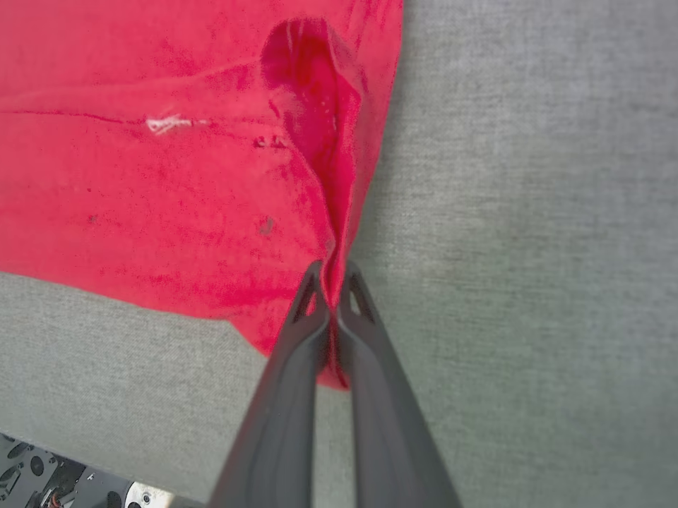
Estimate the distance from the camera to point (30,323). 15.1 centimeters
Guess how far point (1,463) is from the lens. 25.4 centimeters
By what amount is point (128,443) deeper than point (151,109)? 2.1 centimeters
Point (42,300) closer than 30 centimeters to the lens? Yes or no? yes
